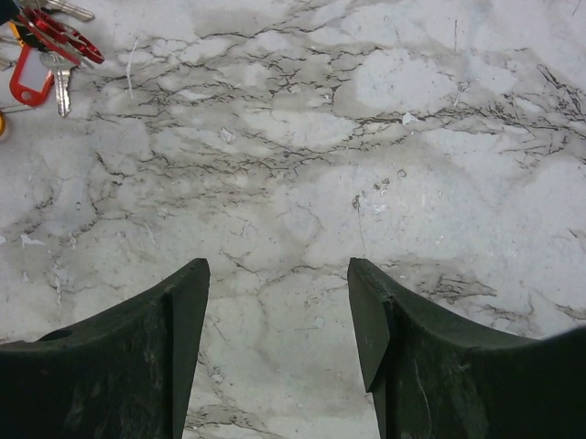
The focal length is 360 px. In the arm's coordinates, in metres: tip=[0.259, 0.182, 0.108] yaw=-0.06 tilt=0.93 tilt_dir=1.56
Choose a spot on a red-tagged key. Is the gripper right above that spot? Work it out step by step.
Red-tagged key: at (31, 81)
Spot straight below the gripper: (291, 254)
Error right in the picture ≈ -0.179 m
Error up in the picture ≈ 0.121 m
Picture right, in the arm's axes = (cos(yaw), sin(yaw)) = (cos(-0.06), sin(-0.06)) = (0.998, -0.060)
Picture up, in the arm's axes = (-sin(yaw), cos(yaw)) = (0.060, 0.998)
Move = error right * picture right + error up * picture up = -0.179 * (0.998, -0.060) + 0.121 * (0.060, 0.998) = (-0.171, 0.131) m
New position = tip + move = (0.259, 0.182) + (-0.171, 0.131) = (0.088, 0.313) m
Length of the move = sqrt((-0.171)^2 + 0.131^2) = 0.215 m
Lined up (within 0.02 m)? 0.215 >= 0.02, so no
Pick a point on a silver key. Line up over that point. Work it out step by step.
Silver key: at (51, 59)
Spot straight below the gripper: (291, 254)
Error right in the picture ≈ -0.165 m
Error up in the picture ≈ 0.136 m
Picture right, in the arm's axes = (cos(yaw), sin(yaw)) = (cos(-0.06), sin(-0.06)) = (0.998, -0.060)
Picture up, in the arm's axes = (-sin(yaw), cos(yaw)) = (0.060, 0.998)
Move = error right * picture right + error up * picture up = -0.165 * (0.998, -0.060) + 0.136 * (0.060, 0.998) = (-0.157, 0.146) m
New position = tip + move = (0.259, 0.182) + (-0.157, 0.146) = (0.102, 0.328) m
Length of the move = sqrt((-0.157)^2 + 0.146^2) = 0.214 m
Lined up before moving (within 0.02 m)? 0.214 >= 0.02, so no
